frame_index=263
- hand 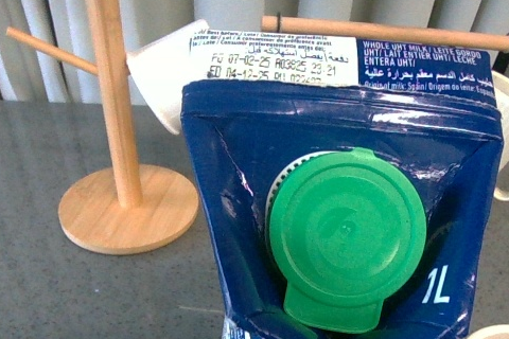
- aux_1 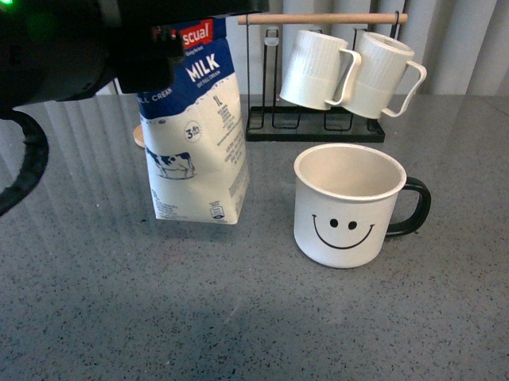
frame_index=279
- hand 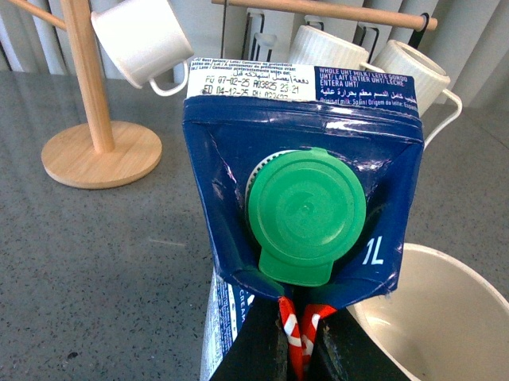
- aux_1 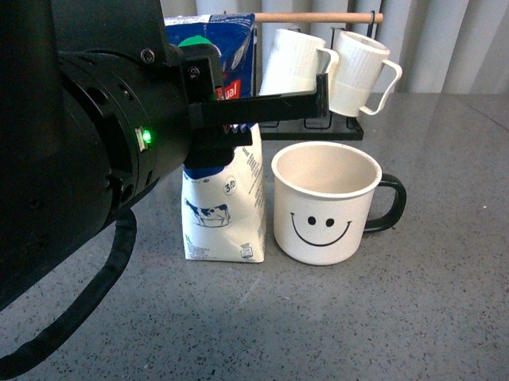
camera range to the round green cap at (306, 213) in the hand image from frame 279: 7.8 cm.
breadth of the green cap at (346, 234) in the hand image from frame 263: 2.8 cm.
